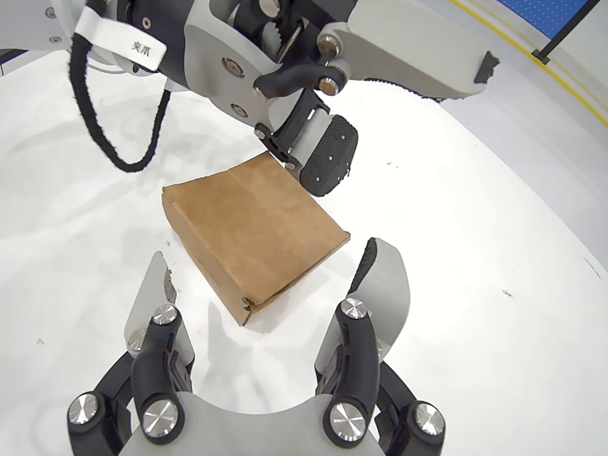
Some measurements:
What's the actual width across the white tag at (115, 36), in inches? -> 0.4 inches
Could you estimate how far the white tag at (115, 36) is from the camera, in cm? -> 8.5 centimetres
